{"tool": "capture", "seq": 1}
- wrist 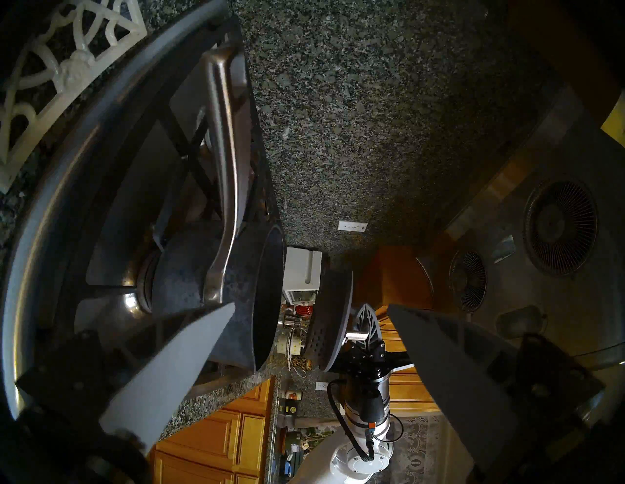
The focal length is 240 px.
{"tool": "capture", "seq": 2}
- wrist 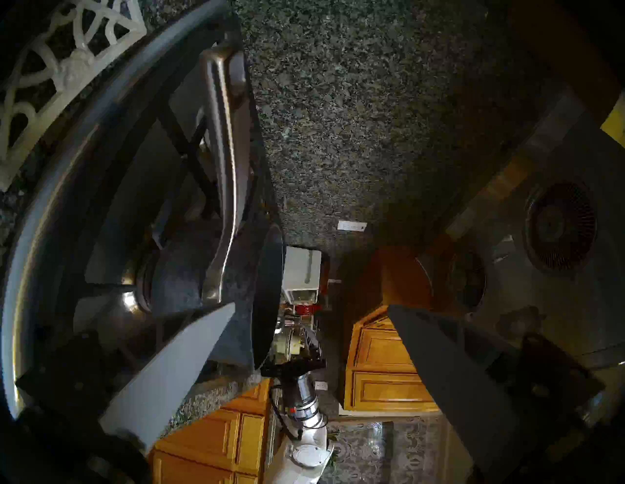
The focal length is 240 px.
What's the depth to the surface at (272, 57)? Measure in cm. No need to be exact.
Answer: roughly 40 cm
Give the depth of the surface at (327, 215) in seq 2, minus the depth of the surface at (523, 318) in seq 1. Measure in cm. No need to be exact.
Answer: 41 cm
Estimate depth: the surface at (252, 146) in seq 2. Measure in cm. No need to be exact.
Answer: roughly 47 cm
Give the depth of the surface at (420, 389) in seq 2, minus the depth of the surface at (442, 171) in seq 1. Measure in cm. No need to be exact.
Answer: 105 cm
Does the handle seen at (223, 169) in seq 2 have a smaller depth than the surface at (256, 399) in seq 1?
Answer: yep
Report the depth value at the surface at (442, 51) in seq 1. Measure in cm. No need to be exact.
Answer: roughly 35 cm
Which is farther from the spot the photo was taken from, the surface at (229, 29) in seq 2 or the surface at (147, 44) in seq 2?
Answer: the surface at (229, 29) in seq 2
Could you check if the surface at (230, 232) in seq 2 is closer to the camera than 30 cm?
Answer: yep
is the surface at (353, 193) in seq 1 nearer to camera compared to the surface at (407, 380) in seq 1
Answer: yep
